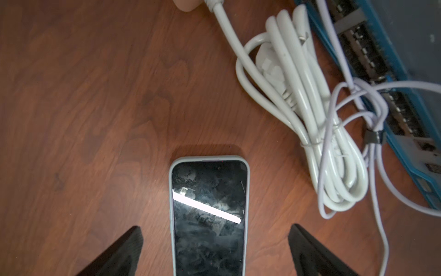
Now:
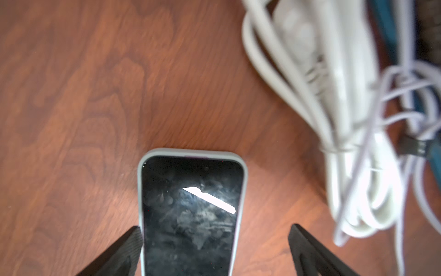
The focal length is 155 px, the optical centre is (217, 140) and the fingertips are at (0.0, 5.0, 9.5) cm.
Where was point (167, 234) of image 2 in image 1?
[192, 224]
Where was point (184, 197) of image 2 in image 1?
[203, 193]
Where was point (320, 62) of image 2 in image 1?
[289, 86]
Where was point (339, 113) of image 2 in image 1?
[307, 119]
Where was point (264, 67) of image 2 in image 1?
[253, 92]
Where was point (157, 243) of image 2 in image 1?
[185, 233]
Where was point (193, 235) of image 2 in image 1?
[212, 223]
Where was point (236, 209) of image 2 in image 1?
[244, 199]
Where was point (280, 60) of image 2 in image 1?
[263, 87]
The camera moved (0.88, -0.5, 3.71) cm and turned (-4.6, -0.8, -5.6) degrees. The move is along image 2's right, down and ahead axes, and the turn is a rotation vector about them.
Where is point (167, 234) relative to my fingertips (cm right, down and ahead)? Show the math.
Match in image 1: (192, 224)
Lens distortion: small
With the camera's turn undone = (192, 224) rotated by (4.6, 0.8, 5.6) degrees = (188, 206)
Shift in y = 206 - 234 = -28 px
Pixels from centre = 206 - 140 = 66 px
Depth = (focal length * move down - pixels from centre * move ahead) / shift = (155 * (-0.5) - 66 * 3.71) / (-28) = (-77.5 - 244.86) / (-28) = -322.36 / (-28) = 11.5 cm
Right of the camera: about -3.7 cm
Down from the camera: about 6.5 cm
Offset = (right, down, depth) - fingertips = (-3.7, 6.5, 11.5) - (0.0, 5.0, 9.5) = (-3.7, 1.5, 2.0) cm
Would closing now pinch that exact spot? no
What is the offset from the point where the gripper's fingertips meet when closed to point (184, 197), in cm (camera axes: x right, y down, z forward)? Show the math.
Match in image 1: (203, 193)
Lens distortion: small
With the camera's turn undone = (203, 193) rotated by (4.6, 0.8, 5.6) degrees = (201, 178)
Shift in y = 178 - 197 = -19 px
Pixels from centre = 178 - 140 = 38 px
Depth = (focal length * move down - pixels from centre * move ahead) / shift = (155 * (-0.5) - 38 * 3.71) / (-19) = (-77.5 - 140.98) / (-19) = -218.48 / (-19) = 11.5 cm
Right of the camera: about -2.5 cm
Down from the camera: about 4.0 cm
Offset = (right, down, depth) - fingertips = (-2.5, 4.0, 11.5) - (0.0, 5.0, 9.5) = (-2.5, -1.0, 2.0) cm
Would closing now pinch that exact spot? no
